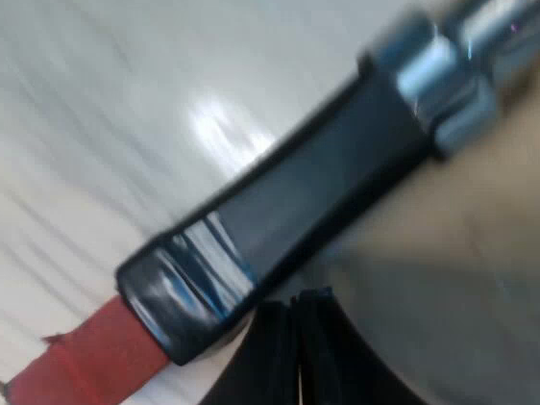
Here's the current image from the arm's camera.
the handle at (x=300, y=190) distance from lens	11cm
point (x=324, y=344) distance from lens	9cm
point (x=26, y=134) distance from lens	15cm
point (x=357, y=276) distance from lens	13cm
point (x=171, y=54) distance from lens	14cm
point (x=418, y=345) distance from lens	13cm
